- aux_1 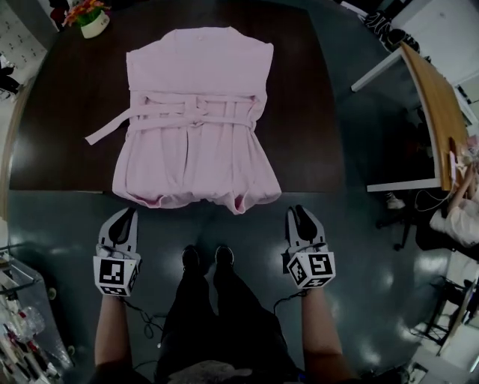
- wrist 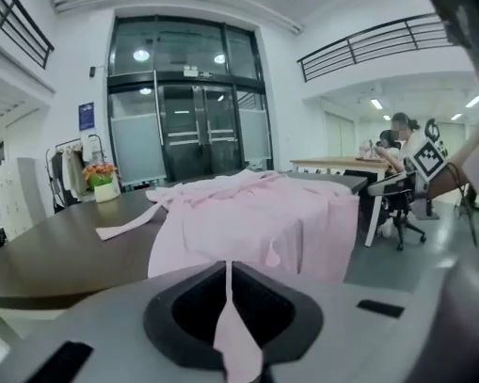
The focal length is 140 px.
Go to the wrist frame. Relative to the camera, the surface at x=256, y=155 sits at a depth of 3.47 metres.
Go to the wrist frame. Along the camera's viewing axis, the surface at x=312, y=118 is 3.81 metres out.
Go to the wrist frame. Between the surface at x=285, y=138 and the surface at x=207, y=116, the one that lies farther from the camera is the surface at x=285, y=138.
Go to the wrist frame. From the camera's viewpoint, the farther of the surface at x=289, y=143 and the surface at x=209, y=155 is the surface at x=289, y=143.
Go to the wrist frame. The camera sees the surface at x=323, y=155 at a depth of 4.37 metres.
